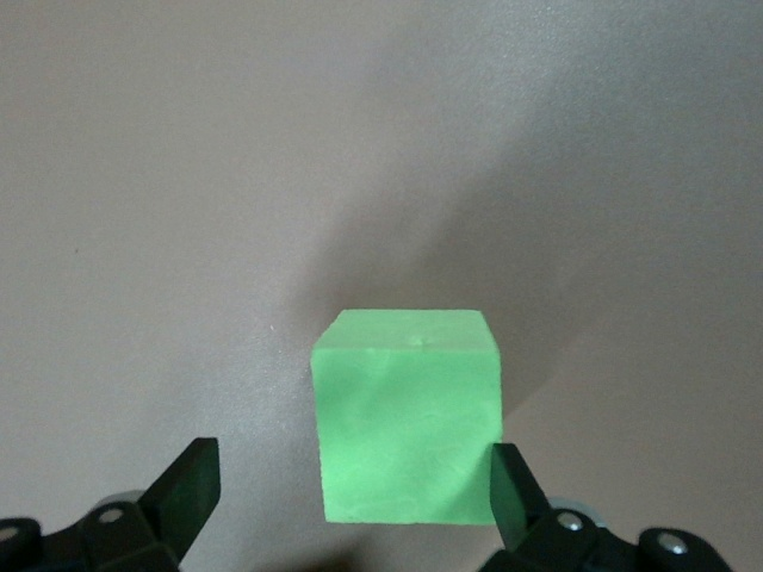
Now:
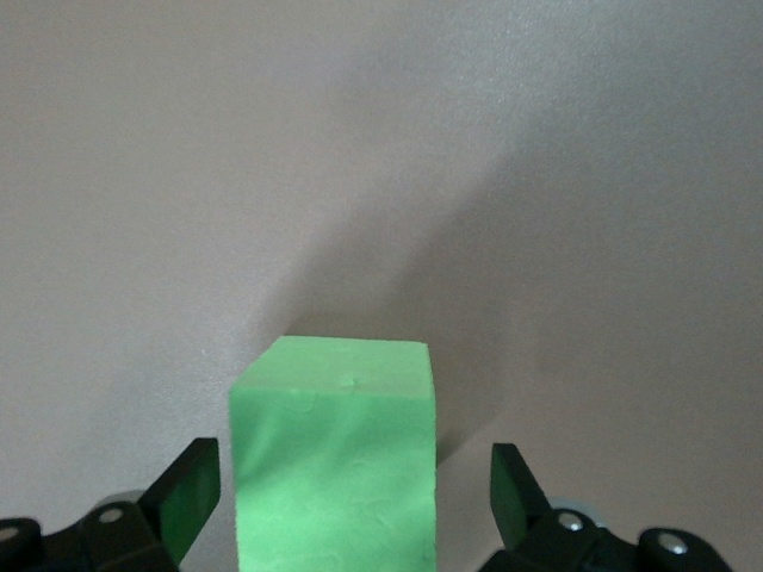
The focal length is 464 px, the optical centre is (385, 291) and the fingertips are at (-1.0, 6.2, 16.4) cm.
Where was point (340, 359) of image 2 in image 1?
[404, 325]
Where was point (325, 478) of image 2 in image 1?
[400, 429]
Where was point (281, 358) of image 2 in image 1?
[350, 326]
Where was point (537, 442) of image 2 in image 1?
[591, 401]
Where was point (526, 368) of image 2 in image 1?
[577, 331]
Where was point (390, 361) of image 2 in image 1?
[451, 325]
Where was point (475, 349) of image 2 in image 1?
[527, 315]
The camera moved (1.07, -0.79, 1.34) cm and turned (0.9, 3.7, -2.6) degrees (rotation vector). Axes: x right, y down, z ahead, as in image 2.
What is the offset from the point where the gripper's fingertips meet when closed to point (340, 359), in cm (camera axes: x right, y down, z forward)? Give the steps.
Match in image 1: (404, 325)
Lens distortion: small
Without the rotation = (404, 325) rotated by (-0.9, -3.7, 2.6) degrees = (372, 332)
Shift in x = 372 - 340 = 32 px
Pixels from centre = 372 - 385 = -13 px
Depth = (focal length * move right - pixels from centre * move ahead) / shift = (464 * 1.07 - (-13) * 1.34) / 32 = (496.48 - (-17.42)) / 32 = 513.9 / 32 = 16.1 cm
Right of the camera = (x - centre x) * depth / focal length = (340 - 385) * 16.1 / 464 = -1.6 cm
Down from the camera = (y - centre y) * depth / focal length = (359 - 291) * 16.1 / 464 = 2.4 cm
From the fingertips = (right, down, depth) - fingertips = (-1.6, 2.4, 16.1) - (-1.0, 6.2, 16.4) = (-0.6, -3.8, -0.3) cm
If I closed now, would that point be between the fingertips? no
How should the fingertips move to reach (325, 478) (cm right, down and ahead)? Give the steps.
Match in image 1: (400, 429)
Lens distortion: small
Without the rotation = (400, 429) rotated by (-0.9, -3.7, 2.6) degrees = (364, 437)
Shift in y = 437 - 478 = -41 px
Pixels from centre = 437 - 291 = 146 px
Depth = (focal length * move down - pixels from centre * move ahead) / shift = (464 * (-0.79) - 146 * 1.34) / (-41) = (-366.56 - 195.64) / (-41) = -562.2 / (-41) = 13.7 cm
Right of the camera = (x - centre x) * depth / focal length = (325 - 385) * 13.7 / 464 = -1.8 cm
Down from the camera = (y - centre y) * depth / focal length = (478 - 291) * 13.7 / 464 = 5.5 cm
From the fingertips = (right, down, depth) - fingertips = (-1.8, 5.5, 13.7) - (-1.0, 6.2, 16.4) = (-0.8, -0.7, -2.7) cm
If I closed now, would that point be between the fingertips? maybe
